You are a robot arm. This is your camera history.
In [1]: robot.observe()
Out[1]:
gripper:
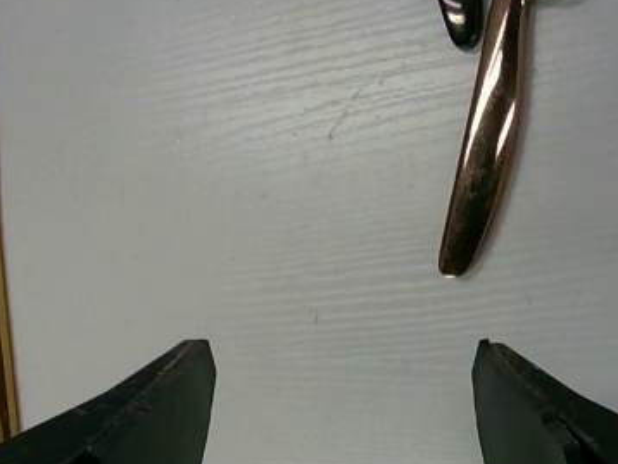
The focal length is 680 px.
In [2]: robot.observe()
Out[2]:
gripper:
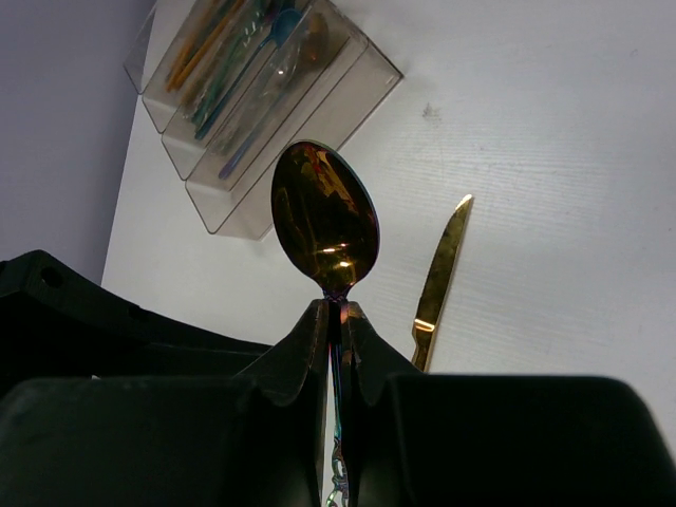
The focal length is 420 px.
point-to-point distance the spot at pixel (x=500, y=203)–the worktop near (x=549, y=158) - 4.4 centimetres
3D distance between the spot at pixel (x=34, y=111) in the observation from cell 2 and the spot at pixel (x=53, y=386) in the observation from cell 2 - 67.8 centimetres
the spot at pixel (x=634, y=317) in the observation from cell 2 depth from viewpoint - 25.5 centimetres
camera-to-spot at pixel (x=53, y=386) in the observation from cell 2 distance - 3.4 centimetres
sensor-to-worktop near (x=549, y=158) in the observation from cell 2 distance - 29.1 centimetres
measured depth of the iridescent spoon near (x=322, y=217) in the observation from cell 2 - 13.5 centimetres
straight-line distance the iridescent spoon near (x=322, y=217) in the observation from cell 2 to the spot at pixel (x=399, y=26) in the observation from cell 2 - 31.0 centimetres
